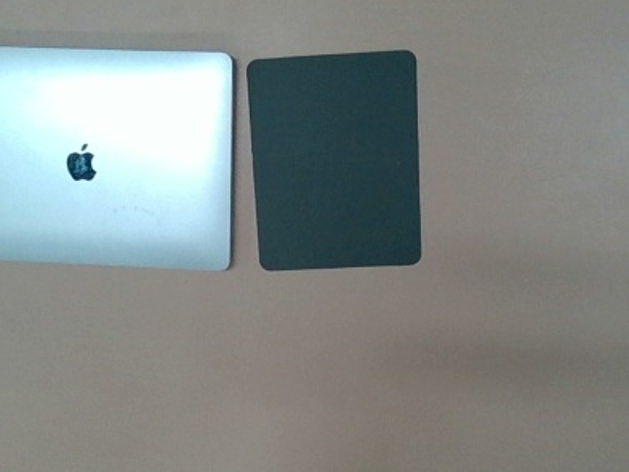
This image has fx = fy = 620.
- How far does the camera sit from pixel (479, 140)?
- 61 centimeters
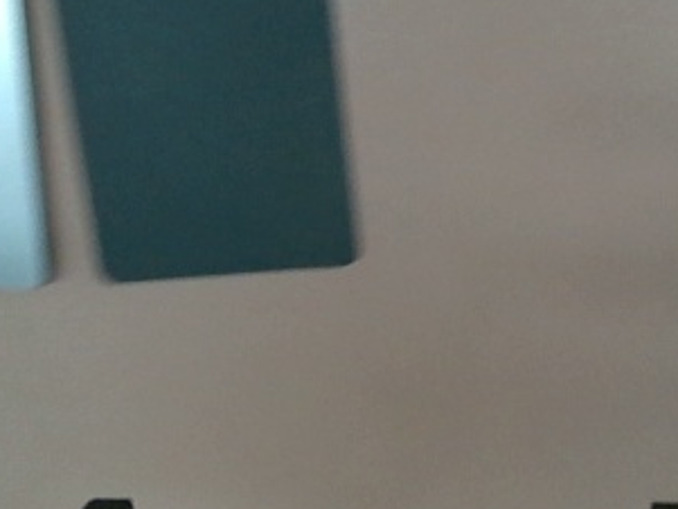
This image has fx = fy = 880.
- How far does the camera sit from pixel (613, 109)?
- 50 centimeters
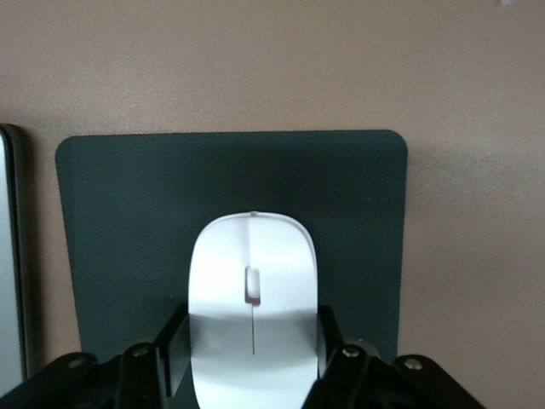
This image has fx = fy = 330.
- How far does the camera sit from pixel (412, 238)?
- 16 centimeters
